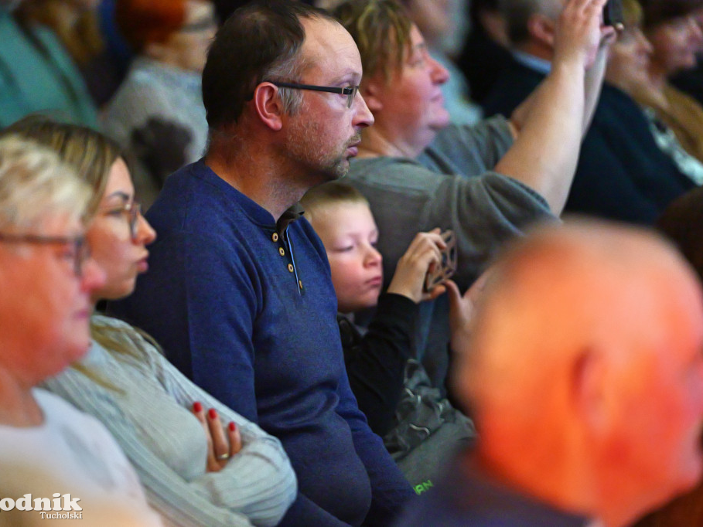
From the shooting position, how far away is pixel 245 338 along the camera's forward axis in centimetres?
304

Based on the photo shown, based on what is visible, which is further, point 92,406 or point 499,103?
point 499,103

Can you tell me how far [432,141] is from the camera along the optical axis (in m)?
5.38

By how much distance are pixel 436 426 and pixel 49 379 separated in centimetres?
190

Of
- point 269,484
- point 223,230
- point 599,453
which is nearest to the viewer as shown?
point 599,453

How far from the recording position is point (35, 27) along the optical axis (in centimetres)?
615

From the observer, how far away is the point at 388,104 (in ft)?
16.1

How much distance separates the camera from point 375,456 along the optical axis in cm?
358

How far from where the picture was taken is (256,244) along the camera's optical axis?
321cm

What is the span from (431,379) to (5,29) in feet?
6.75

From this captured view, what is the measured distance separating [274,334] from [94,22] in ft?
12.1

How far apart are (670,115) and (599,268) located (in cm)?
557

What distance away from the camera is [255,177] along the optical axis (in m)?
3.36

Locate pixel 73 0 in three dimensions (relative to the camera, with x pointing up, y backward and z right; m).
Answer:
(0.85, -6.46, -0.90)

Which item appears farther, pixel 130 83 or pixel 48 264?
pixel 130 83

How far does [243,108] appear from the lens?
3.39 meters

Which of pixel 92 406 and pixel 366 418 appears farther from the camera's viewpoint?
pixel 366 418

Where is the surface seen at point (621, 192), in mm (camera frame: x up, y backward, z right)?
(207, -5767, 780)

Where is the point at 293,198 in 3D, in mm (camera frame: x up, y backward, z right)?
(113, -3439, -100)

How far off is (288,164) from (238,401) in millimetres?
598

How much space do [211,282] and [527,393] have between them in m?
1.29

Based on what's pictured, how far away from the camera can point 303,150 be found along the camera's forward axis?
3.41 meters

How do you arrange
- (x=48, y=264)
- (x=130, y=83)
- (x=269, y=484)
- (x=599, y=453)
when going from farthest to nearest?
(x=130, y=83)
(x=269, y=484)
(x=48, y=264)
(x=599, y=453)
